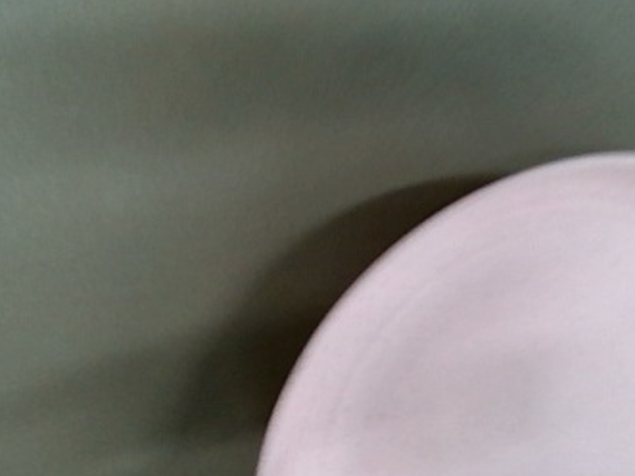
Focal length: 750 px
Are the camera and pixel (179, 104) separated by more than 8.4 centimetres? Write 1 for yes and 0 for no.
Answer:
1
For this image, determine the depth of pixel (520, 210). Use cm.
Answer:
21.7 centimetres
So how far away from us is pixel (465, 162) in this picture in cm?
Answer:
22.3 centimetres
